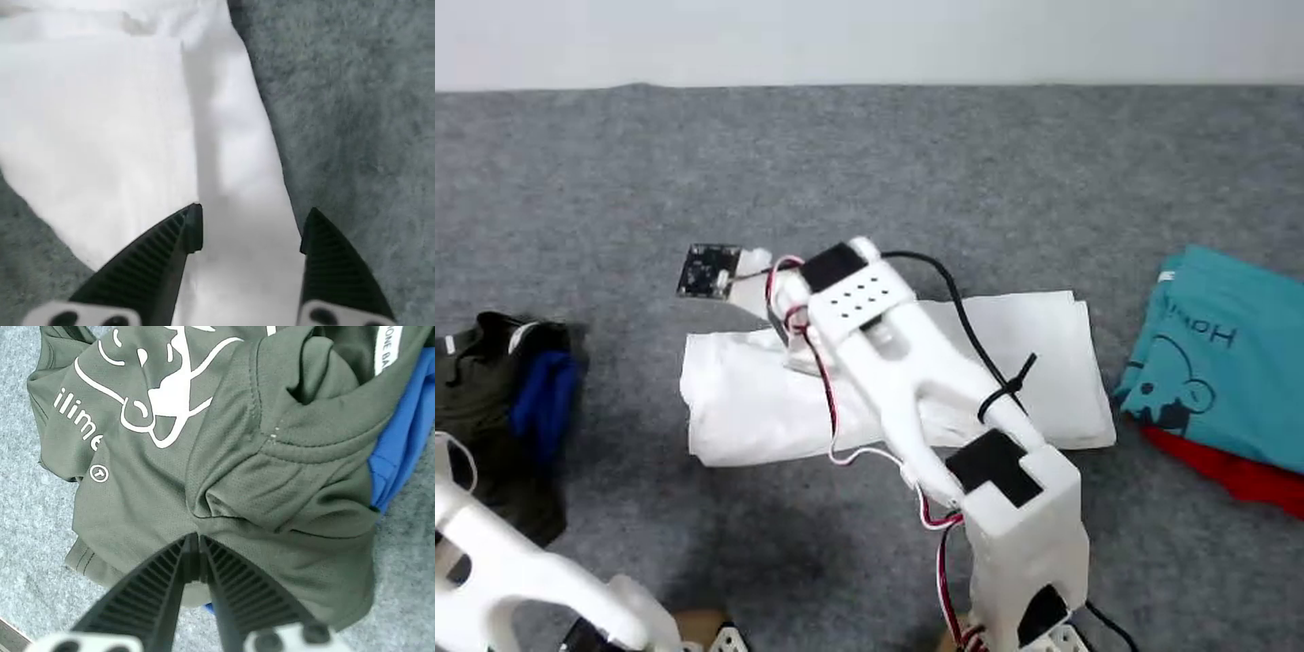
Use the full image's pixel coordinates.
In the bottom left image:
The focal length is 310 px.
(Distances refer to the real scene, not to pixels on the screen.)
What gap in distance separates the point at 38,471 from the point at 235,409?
0.21 metres

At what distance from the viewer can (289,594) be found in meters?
0.09

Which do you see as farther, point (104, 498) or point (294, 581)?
point (104, 498)

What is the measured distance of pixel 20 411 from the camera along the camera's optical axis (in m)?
0.28

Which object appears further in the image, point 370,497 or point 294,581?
point 294,581

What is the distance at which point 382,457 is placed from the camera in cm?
13.0

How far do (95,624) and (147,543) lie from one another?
116mm

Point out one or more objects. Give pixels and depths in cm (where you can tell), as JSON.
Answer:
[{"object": "dark green shirt", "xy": [204, 461], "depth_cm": 14.5}, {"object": "blue shirt", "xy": [408, 428]}]

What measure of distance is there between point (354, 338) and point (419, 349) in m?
0.04

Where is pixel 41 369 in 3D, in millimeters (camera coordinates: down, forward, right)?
(-103, 262, -149)

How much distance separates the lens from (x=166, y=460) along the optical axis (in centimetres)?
16.7

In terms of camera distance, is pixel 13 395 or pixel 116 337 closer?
pixel 116 337

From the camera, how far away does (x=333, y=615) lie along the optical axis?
0.506 feet

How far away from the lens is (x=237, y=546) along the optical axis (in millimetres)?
153

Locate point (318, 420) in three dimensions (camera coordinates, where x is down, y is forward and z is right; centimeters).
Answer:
(-2.5, 11.0, 3.7)

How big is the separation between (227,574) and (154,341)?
132 mm

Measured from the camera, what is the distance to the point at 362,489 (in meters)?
0.12

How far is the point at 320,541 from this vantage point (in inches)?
5.34
